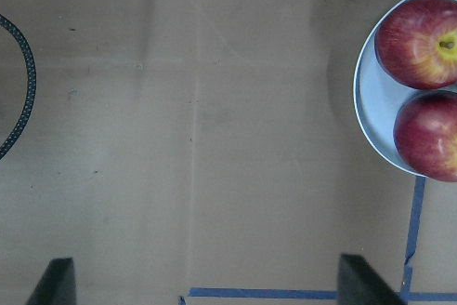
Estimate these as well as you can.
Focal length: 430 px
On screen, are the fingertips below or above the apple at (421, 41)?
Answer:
The fingertips appear below the apple at (421, 41) in the frame.
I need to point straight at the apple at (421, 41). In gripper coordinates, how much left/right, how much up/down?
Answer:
It's 18.5cm right and 9.4cm up in the gripper's frame.
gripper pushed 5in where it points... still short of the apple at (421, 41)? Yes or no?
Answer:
yes
